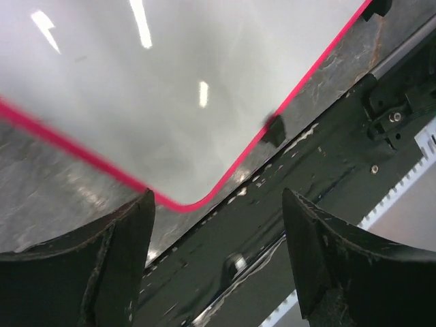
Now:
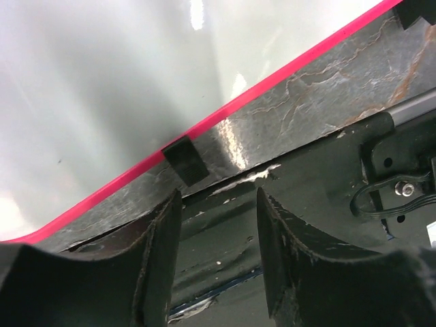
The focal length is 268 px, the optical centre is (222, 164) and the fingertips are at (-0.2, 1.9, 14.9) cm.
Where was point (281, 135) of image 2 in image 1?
[314, 105]
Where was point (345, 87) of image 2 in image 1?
[342, 65]
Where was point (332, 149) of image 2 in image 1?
[345, 105]
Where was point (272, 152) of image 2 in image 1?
[311, 117]
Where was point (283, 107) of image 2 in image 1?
[310, 87]
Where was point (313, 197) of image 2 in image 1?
[342, 139]
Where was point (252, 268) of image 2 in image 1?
[319, 195]
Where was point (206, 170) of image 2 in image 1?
[284, 136]
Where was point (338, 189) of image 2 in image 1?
[355, 129]
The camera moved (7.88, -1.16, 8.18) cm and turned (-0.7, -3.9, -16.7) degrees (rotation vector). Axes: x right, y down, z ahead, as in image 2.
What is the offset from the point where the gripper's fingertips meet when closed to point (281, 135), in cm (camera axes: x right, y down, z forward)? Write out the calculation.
Match in image 1: (314, 105)
Lens distortion: small
With the camera's turn undone = (314, 105) rotated by (0.7, 3.9, 16.7) degrees = (349, 132)
Parallax in x = 349 - 281 = 68 px
Pixels from centre = 349 - 222 = 127 px
Depth = (focal length · move right - pixels from centre · move ahead) / parallax = (268 · 7.88 - 127 · 8.18) / 68 = (2111.84 - 1038.86) / 68 = 1072.98 / 68 = 15.8 cm
Right of the camera = (x - centre x) · depth / focal length = (281 - 222) · 15.8 / 268 = 3.5 cm
Down from the camera = (y - centre y) · depth / focal length = (135 - 164) · 15.8 / 268 = -1.7 cm
Offset = (right, down, depth) - fingertips = (3.5, -1.7, 15.8) - (-0.2, 1.9, 14.9) = (3.7, -3.6, 0.9) cm
Between the fingers? no
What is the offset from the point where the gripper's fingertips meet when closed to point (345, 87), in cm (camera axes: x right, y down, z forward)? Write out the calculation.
Match in image 1: (342, 65)
Lens distortion: small
With the camera's turn undone = (342, 65) rotated by (0.7, 3.9, 16.7) degrees = (390, 101)
Parallax in x = 390 - 345 = 45 px
Pixels from centre = 390 - 222 = 168 px
Depth = (focal length · move right - pixels from centre · move ahead) / parallax = (268 · 7.88 - 168 · 8.18) / 45 = (2111.84 - 1374.24) / 45 = 737.6 / 45 = 16.4 cm
Right of the camera = (x - centre x) · depth / focal length = (345 - 222) · 16.4 / 268 = 7.5 cm
Down from the camera = (y - centre y) · depth / focal length = (87 - 164) · 16.4 / 268 = -4.7 cm
Offset = (right, down, depth) - fingertips = (7.5, -4.7, 16.4) - (-0.2, 1.9, 14.9) = (7.7, -6.6, 1.5) cm
Between the fingers? no
